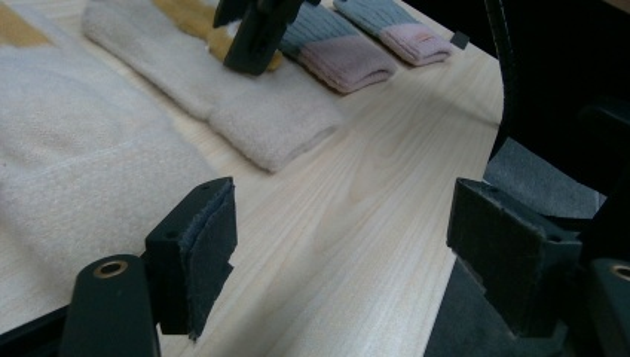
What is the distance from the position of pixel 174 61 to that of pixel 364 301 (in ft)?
0.585

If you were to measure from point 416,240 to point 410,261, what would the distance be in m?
0.016

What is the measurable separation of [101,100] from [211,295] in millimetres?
123

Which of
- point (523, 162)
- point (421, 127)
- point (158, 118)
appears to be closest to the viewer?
point (158, 118)

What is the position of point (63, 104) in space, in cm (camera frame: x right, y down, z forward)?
(-10.9, -3.2, 13.9)

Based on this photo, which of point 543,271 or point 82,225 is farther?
point 82,225

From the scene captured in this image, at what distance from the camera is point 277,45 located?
0.648 ft

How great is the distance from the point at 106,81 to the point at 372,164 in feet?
0.532

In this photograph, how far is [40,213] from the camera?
4.43 inches

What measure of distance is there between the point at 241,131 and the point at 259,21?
6.4 centimetres

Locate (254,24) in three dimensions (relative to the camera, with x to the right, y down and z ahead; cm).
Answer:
(-3.4, -8.8, 18.4)

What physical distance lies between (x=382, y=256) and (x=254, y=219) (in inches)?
2.79

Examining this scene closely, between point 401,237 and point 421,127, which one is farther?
point 421,127

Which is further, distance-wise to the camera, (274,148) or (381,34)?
(381,34)

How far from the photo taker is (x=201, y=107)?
18.6 centimetres

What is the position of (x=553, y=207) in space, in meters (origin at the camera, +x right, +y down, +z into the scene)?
(1.010, 0.122, 1.356)

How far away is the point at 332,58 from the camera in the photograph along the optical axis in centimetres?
24.9

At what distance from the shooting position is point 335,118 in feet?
0.703

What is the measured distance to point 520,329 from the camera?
0.234ft

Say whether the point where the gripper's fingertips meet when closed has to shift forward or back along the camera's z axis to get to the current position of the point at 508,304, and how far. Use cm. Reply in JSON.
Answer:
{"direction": "back", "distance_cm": 3.8}

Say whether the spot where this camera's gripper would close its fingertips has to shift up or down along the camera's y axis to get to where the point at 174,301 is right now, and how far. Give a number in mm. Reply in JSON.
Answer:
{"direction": "down", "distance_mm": 18}

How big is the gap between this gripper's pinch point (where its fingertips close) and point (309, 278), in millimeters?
58

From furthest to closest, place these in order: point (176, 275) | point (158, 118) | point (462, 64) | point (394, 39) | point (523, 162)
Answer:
1. point (523, 162)
2. point (462, 64)
3. point (394, 39)
4. point (158, 118)
5. point (176, 275)

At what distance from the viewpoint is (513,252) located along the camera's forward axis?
0.075m

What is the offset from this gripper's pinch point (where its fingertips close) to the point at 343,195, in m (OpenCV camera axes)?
(0.008, 0.003, 0.078)

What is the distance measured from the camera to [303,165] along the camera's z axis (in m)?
0.196

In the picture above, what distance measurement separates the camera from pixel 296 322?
0.139 m
